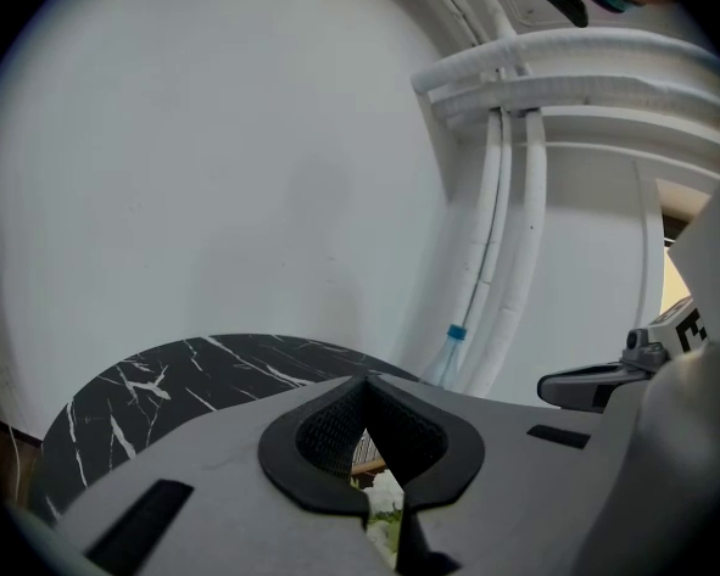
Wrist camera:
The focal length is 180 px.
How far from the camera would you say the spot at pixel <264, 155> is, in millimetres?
It's 404 millimetres away.

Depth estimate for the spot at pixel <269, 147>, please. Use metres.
0.405 metres or so.

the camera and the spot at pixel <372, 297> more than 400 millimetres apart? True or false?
true

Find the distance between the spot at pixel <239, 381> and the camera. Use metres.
0.304 metres, roughly.

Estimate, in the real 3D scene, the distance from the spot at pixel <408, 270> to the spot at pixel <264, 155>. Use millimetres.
roughly 737 millimetres

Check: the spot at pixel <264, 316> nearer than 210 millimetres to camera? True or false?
false

